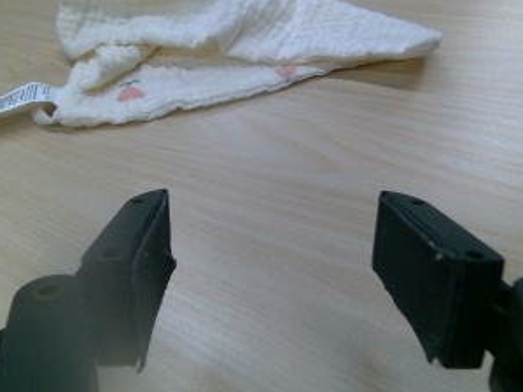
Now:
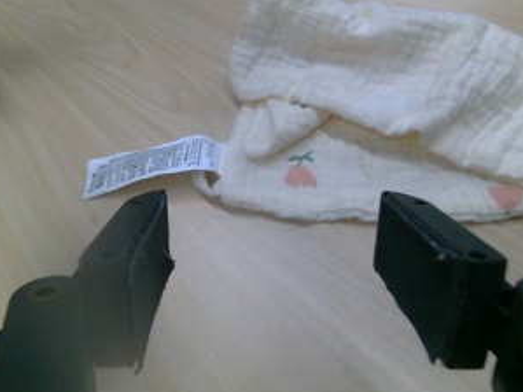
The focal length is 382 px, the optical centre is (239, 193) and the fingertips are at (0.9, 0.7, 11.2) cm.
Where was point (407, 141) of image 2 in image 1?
[213, 56]
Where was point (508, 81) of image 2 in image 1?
[274, 3]
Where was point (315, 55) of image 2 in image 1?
[132, 11]
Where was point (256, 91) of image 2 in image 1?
[84, 45]
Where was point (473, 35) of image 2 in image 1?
out of view
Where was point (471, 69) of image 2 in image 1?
out of view
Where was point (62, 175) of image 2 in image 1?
out of view
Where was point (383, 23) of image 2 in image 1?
out of view
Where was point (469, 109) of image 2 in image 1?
[251, 23]
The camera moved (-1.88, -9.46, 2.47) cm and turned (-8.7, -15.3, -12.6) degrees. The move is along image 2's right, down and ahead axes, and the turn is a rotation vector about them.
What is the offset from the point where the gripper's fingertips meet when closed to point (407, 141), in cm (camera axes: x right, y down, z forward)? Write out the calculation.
In image 1: (213, 56)
Lens distortion: small
With the camera's turn undone = (213, 56) rotated by (8.7, 15.3, 12.6) degrees = (358, -10)
Parallax in y = -10 − 141 = -151 px
Pixels from centre = -10 − 193 = -203 px
Depth = (focal length × move down − pixels from centre × move ahead) / parallax = (382 × (-9.46) − (-203) × 2.47) / (-151) = (-3613.72 − (-501.41)) / (-151) = -3112.31 / (-151) = 20.6 cm
Right of the camera = (x − centre x) × depth / focal length = (407 − 239) × 20.6 / 382 = 9.1 cm
Down from the camera = (y − centre y) × depth / focal length = (141 − 193) × 20.6 / 382 = -2.8 cm
From the fingertips = (right, down, depth) − fingertips = (9.1, -2.8, 20.6) − (0.9, 0.7, 11.2) = (8.2, -3.5, 9.4) cm
Would closing now pinch that exact spot? no
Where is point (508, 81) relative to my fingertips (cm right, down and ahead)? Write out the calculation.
In image 1: (274, 3)
Lens distortion: small
With the camera's turn undone = (274, 3) rotated by (8.7, 15.3, 12.6) degrees = (448, -69)
Parallax in y = -69 − 81 = -150 px
Pixels from centre = -69 − 193 = -262 px
Depth = (focal length × move down − pixels from centre × move ahead) / parallax = (382 × (-9.46) − (-262) × 2.47) / (-150) = (-3613.72 − (-647.14)) / (-150) = -2966.58 / (-150) = 19.8 cm
Right of the camera ≈ 14.2 cm
Down from the camera ≈ -5.9 cm
From the fingertips = (right, down, depth) − fingertips = (14.2, -5.9, 19.8) − (0.9, 0.7, 11.2) = (13.3, -6.6, 8.6) cm
Would closing now pinch that exact spot? no
